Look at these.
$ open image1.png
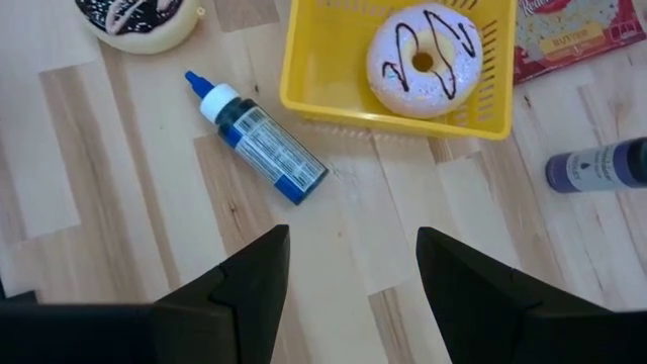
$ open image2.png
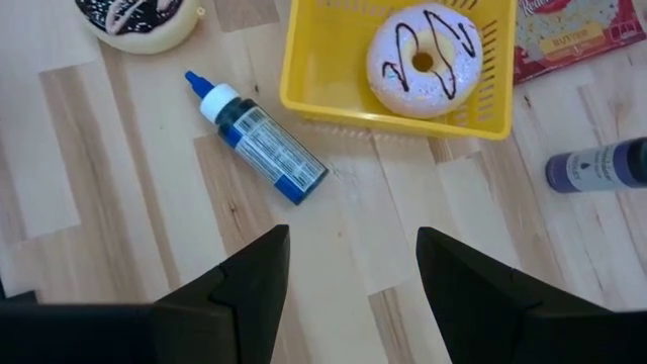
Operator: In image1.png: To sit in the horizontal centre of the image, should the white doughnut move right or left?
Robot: Left
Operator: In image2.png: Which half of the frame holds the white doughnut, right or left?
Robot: Right
